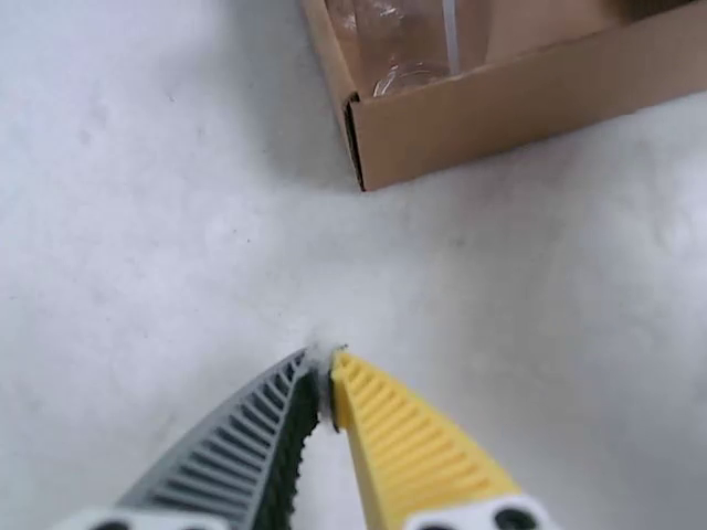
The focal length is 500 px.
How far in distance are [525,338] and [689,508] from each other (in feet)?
0.21

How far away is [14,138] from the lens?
8.44 inches

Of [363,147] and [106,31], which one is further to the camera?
[106,31]

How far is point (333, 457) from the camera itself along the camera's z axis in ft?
0.51

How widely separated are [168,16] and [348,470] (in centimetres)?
21.4

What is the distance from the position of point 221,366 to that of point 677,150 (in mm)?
178

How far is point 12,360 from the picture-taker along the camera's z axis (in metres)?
0.18

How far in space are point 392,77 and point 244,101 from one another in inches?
2.45

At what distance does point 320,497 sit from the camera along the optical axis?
0.495 ft

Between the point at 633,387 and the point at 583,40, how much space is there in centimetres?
10.3

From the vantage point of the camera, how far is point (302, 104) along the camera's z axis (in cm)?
20.5

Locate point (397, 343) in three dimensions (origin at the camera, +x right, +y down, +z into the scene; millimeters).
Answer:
(14, 26, 165)

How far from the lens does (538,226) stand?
0.574 feet

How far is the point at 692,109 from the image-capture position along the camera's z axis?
18.5cm

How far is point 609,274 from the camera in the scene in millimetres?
166

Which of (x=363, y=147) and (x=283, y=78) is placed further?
(x=283, y=78)

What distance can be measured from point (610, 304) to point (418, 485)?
107 millimetres

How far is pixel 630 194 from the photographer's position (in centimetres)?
17.6

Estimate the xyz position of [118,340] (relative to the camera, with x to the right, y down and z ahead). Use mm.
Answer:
(-83, 26, 175)

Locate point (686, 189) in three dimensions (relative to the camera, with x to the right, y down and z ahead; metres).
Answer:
(0.116, -0.027, 0.174)
